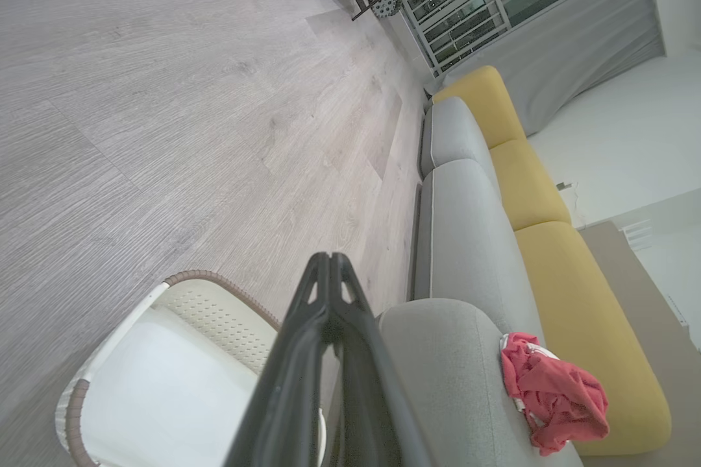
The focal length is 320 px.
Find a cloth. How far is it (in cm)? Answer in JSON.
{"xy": [557, 394], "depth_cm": 52.3}
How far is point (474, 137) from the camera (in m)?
2.103
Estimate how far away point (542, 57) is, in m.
3.138
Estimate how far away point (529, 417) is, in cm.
55.2
